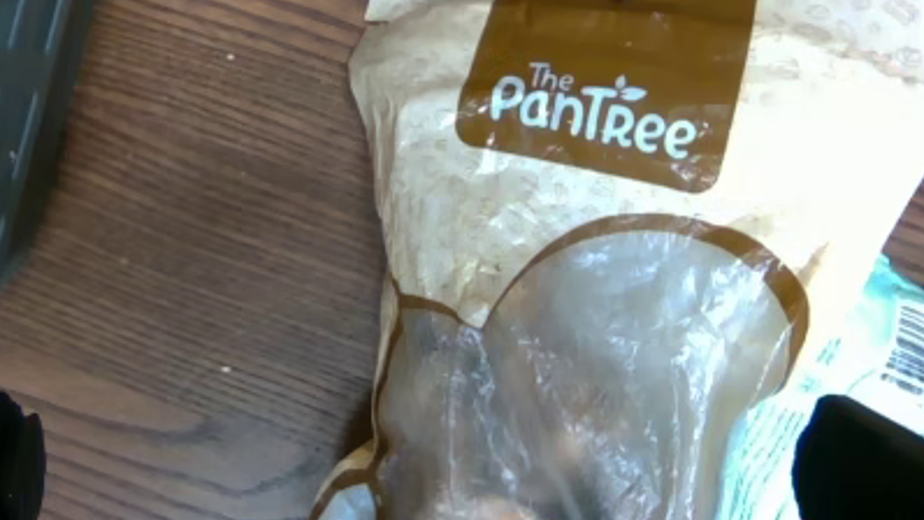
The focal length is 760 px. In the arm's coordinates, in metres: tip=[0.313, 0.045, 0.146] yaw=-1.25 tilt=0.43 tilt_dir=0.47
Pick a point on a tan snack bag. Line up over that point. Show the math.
Tan snack bag: at (651, 126)
Spot straight below the gripper: (417, 282)
Gap right in the image: about 0.060 m
Gap up in the image: about 0.043 m
Image right, in the arm's axes = (cos(yaw), sin(yaw)) = (cos(-1.25), sin(-1.25)) = (0.315, -0.949)
Image up, in the arm's axes = (-sin(yaw), cos(yaw)) = (0.949, 0.315)
Move = gap right * image right + gap up * image up = 0.060 * (0.315, -0.949) + 0.043 * (0.949, 0.315) = (0.060, -0.043) m
Goal = tip + move = (0.313, 0.045) + (0.060, -0.043) = (0.373, 0.002) m
Length of the move = sqrt(0.060^2 + (-0.043)^2) = 0.074 m
Lined up before moving (within 0.02 m)? 0.074 >= 0.02, so no
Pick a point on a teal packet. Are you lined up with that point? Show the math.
Teal packet: at (897, 358)
Spot straight below the gripper: (417, 282)
Gap right in the image: about 0.138 m
Gap up in the image: about -0.022 m
Image right, in the arm's axes = (cos(yaw), sin(yaw)) = (cos(-1.25), sin(-1.25)) = (0.315, -0.949)
Image up, in the arm's axes = (-sin(yaw), cos(yaw)) = (0.949, 0.315)
Move = gap right * image right + gap up * image up = 0.138 * (0.315, -0.949) + (-0.022) * (0.949, 0.315) = (0.023, -0.138) m
Goal = tip + move = (0.313, 0.045) + (0.023, -0.138) = (0.336, -0.093) m
Length of the move = sqrt(0.023^2 + (-0.138)^2) = 0.140 m
Lined up (within 0.02 m)? 0.140 >= 0.02, so no
